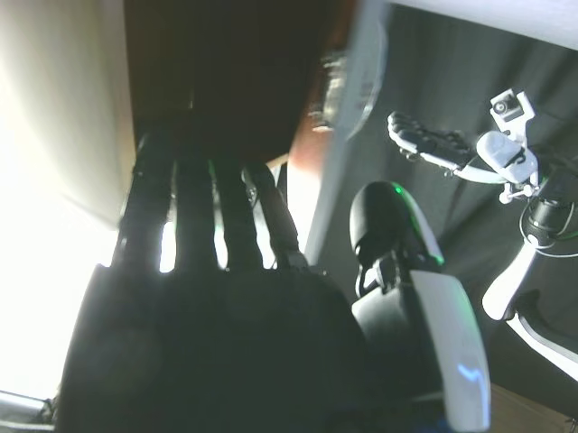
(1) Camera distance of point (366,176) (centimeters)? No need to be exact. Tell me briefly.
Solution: Its depth is about 92 centimetres.
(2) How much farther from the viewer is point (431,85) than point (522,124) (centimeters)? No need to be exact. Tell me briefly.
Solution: Looks like 31 centimetres.
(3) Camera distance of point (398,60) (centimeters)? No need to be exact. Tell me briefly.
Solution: Maybe 74 centimetres.
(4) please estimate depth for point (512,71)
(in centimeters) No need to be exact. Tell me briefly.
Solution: About 67 centimetres.
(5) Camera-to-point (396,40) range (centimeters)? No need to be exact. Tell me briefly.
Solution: The depth is 72 centimetres.
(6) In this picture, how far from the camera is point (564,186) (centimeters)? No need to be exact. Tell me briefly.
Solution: Depth: 42 centimetres.
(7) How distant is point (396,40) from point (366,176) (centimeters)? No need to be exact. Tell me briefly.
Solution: I'd say 36 centimetres.
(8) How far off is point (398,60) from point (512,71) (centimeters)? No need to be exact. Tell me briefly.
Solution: approx 26 centimetres
